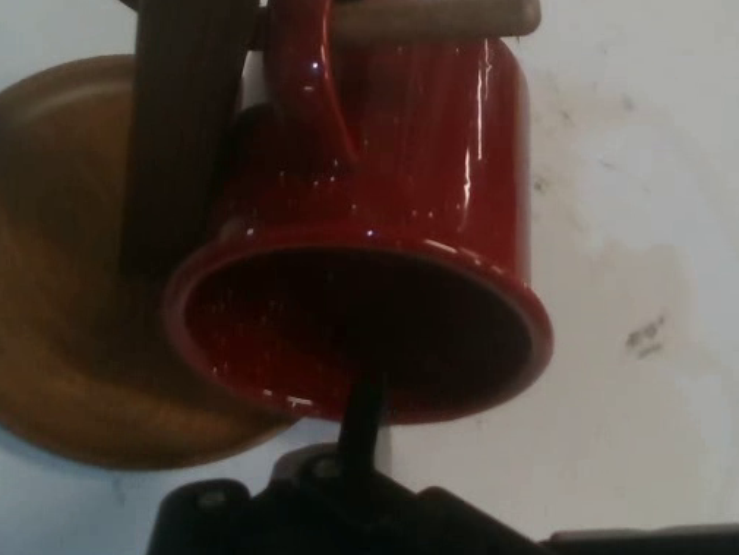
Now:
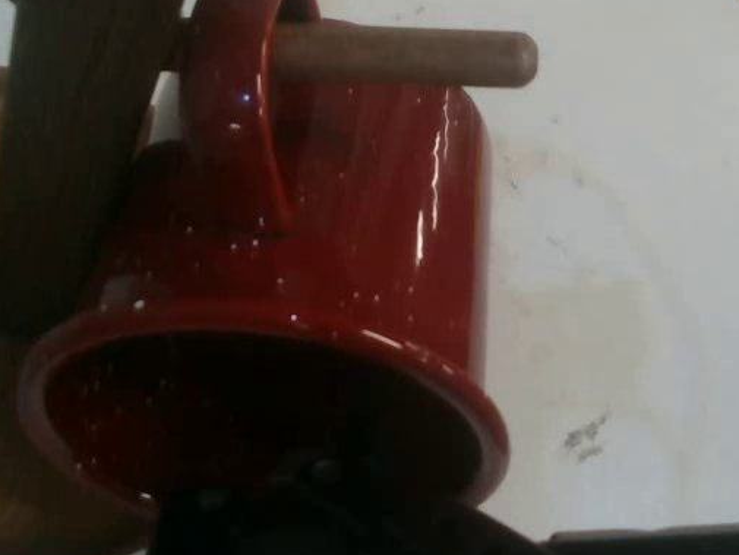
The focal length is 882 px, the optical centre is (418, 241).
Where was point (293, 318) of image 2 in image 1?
[366, 234]
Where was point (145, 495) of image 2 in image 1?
[268, 393]
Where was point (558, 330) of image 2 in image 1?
[615, 244]
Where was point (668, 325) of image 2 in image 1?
[721, 233]
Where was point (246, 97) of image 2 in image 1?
[315, 64]
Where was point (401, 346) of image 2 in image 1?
[456, 251]
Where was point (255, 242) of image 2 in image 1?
[332, 178]
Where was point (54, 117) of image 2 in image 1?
[171, 95]
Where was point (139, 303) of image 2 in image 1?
[250, 231]
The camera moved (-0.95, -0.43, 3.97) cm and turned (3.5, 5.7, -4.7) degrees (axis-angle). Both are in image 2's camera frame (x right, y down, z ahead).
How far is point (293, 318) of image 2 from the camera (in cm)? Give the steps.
Match in image 1: (366, 234)
Lens distortion: small
Corrected for the turn = (366, 234) rotated by (-3.5, -5.7, 4.7) degrees = (276, 280)
Disparity in y = 280 - 318 = -38 px
Pixels from centre = 280 - 241 = 39 px
Depth = (focal length × move down - pixels from centre × move ahead) / disparity = (882 × (-0.43) - 39 × 3.97) / (-38) = (-379.26 - 154.83) / (-38) = -534.09 / (-38) = 14.1 cm
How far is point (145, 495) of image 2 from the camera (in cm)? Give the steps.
Match in image 1: (268, 393)
Lens distortion: small
Corrected for the turn = (268, 393) rotated by (-3.5, -5.7, 4.7) degrees = (159, 436)
Disparity in y = 436 - 495 = -59 px
Pixels from centre = 436 - 241 = 195 px
Depth = (focal length × move down - pixels from centre × move ahead) / disparity = (882 × (-0.43) - 195 × 3.97) / (-59) = (-379.26 - 774.15) / (-59) = -1153.41 / (-59) = 19.5 cm
